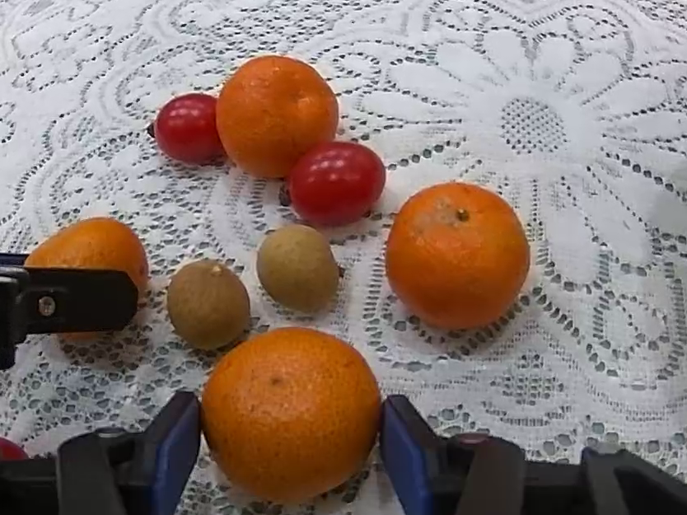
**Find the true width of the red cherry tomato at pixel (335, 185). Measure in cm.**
3 centimetres

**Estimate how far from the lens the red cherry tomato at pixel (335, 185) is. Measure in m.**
0.21 metres

